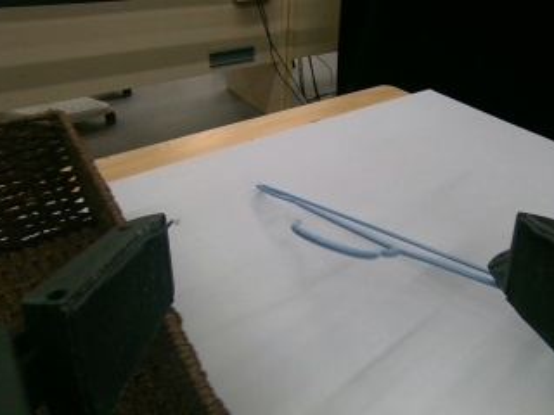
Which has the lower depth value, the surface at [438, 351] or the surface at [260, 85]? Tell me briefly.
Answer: The surface at [438, 351].
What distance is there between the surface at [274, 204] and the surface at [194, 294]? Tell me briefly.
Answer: About 14 centimetres apart.
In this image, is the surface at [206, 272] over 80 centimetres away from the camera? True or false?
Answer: False.
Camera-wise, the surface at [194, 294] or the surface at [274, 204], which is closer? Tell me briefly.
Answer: That's the surface at [194, 294].
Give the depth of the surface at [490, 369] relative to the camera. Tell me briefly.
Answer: The depth is 27 centimetres.
